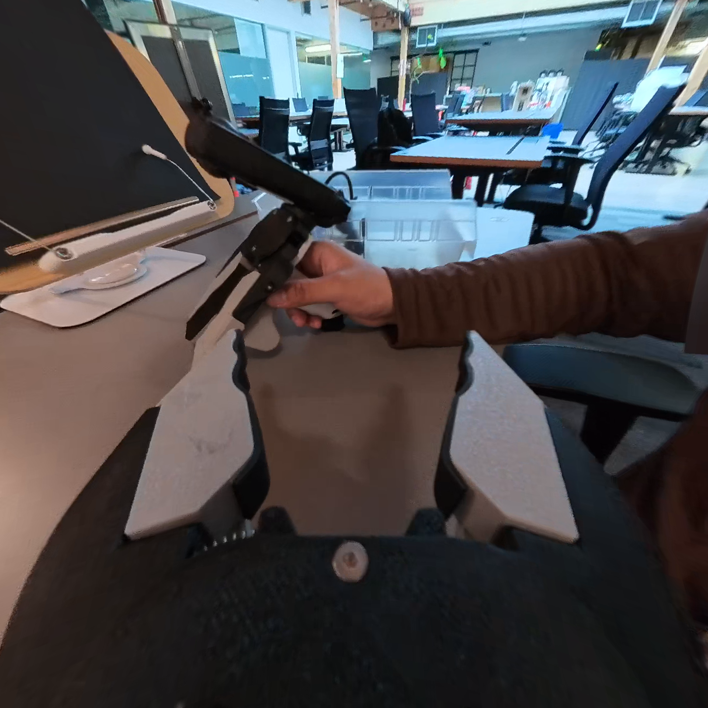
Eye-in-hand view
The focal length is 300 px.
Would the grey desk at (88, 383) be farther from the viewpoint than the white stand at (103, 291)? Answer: No
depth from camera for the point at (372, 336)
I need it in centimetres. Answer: 32.6 centimetres
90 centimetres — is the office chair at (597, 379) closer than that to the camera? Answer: Yes
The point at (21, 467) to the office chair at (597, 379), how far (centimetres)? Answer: 55.1 centimetres
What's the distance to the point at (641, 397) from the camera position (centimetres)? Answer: 33.5 centimetres
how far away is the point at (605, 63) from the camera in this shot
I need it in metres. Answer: 4.683 metres
